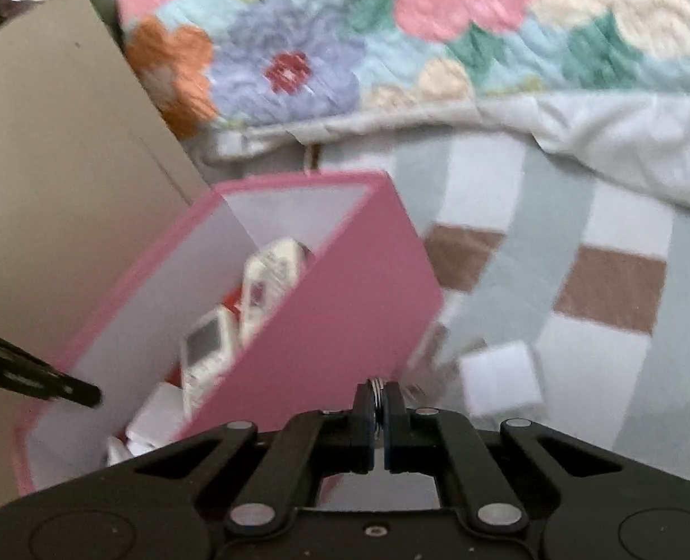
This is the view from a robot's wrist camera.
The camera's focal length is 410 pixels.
<question>Is it more than 30 cm from the camera to the white charger cube at (501, 376)? Answer yes or no.</question>
<answer>No</answer>
<question>Can you tell how far the pink box at (335, 326) is from the camera? [centimeters]</question>
<answer>21.1</answer>
<question>Tell me the distance from the viewpoint to the floral quilt at (464, 7). [centimeters]</question>
<answer>26.7</answer>
